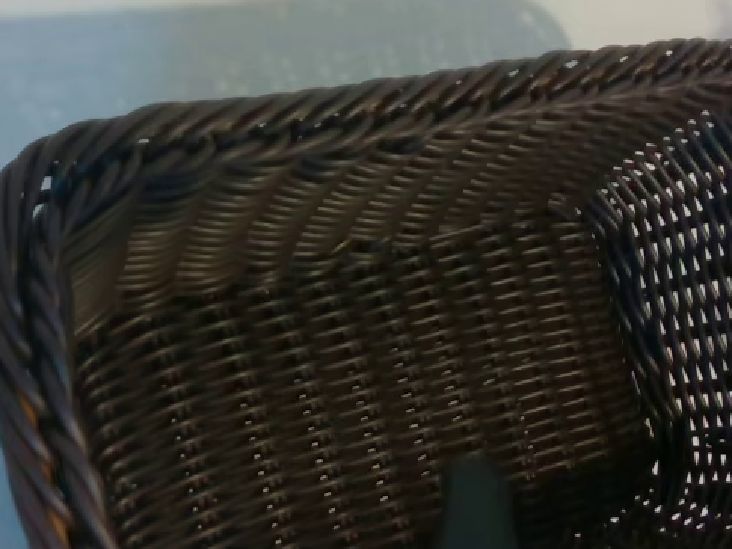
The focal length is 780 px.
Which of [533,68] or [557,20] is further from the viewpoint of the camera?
[557,20]

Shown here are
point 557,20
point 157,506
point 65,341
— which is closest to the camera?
point 65,341

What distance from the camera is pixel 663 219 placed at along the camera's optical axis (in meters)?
0.208

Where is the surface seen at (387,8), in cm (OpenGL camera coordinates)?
(0.6, 7.0, -20.4)

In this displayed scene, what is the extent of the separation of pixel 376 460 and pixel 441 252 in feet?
0.174

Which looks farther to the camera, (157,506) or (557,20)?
(557,20)

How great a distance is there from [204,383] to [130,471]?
0.023m

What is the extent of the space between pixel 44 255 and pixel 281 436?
0.268 feet

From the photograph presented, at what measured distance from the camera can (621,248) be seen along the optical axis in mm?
217

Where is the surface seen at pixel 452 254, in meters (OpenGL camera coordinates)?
(0.022, 0.005, -0.197)

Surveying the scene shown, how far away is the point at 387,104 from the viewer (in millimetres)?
138

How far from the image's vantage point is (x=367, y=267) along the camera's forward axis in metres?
0.186

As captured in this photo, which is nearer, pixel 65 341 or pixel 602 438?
pixel 65 341

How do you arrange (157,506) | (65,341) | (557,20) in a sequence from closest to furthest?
(65,341)
(157,506)
(557,20)

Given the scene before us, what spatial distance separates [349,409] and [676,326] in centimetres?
9.3

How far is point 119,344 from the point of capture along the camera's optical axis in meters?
0.163

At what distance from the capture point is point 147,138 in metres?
0.120

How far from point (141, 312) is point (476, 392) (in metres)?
0.086

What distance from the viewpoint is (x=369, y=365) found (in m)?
0.187

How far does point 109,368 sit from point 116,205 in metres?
0.049

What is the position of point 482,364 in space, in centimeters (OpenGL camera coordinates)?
(3.0, -2.3, -20.0)

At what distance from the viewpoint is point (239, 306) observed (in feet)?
0.574

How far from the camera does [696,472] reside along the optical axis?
21.6 centimetres
